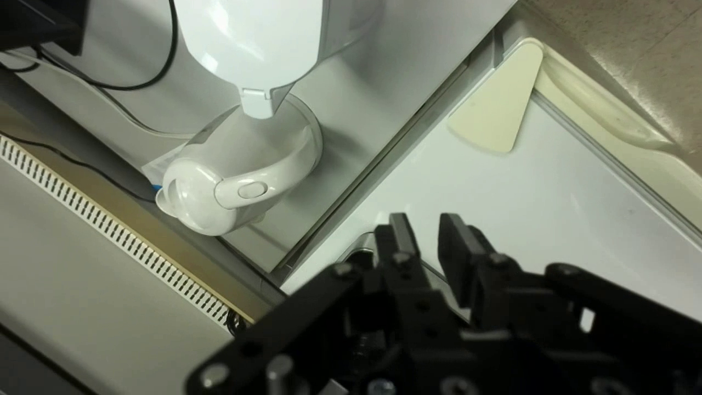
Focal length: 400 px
Between the surface at <610, 51> and the surface at <575, 278>, the one more in the foreground is the surface at <575, 278>.
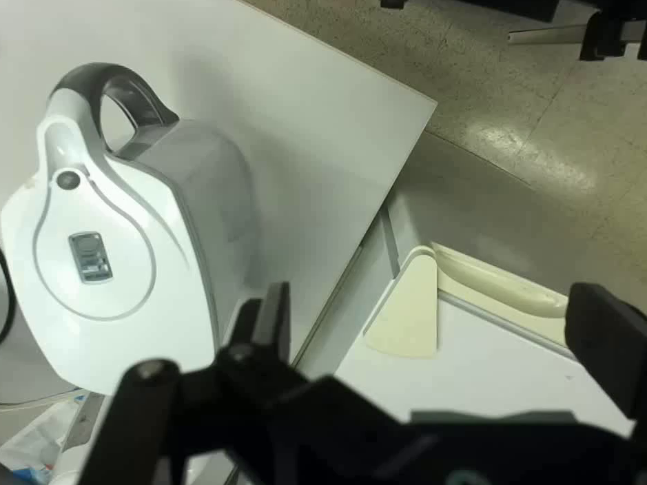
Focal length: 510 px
Between the surface at <563, 110> and the surface at <390, 371>, the one more in the foreground is the surface at <390, 371>.
